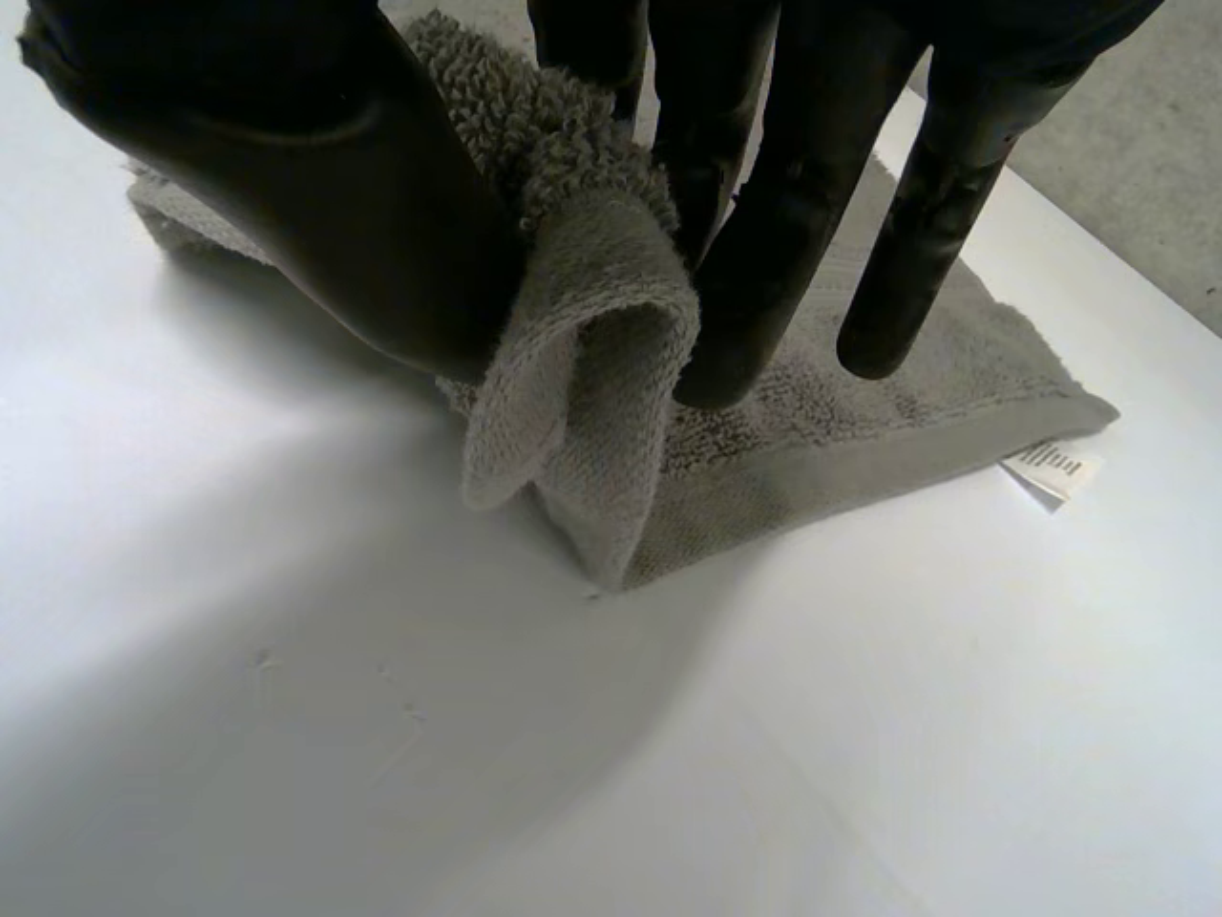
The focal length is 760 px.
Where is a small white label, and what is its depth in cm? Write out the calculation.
Location: (1054, 470)
Opposite edges: (1031, 447), (1072, 489)
Size in the image = √((1072 − 1031)² + (489 − 447)²) = 59 px
Real size ≈ 2.0 cm
Distance from the camera = focal length × real size / size in the image = 760 × 2.0 / 59 = 25.8 cm
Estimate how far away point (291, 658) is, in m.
0.123
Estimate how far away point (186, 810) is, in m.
0.105
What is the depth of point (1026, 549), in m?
0.232
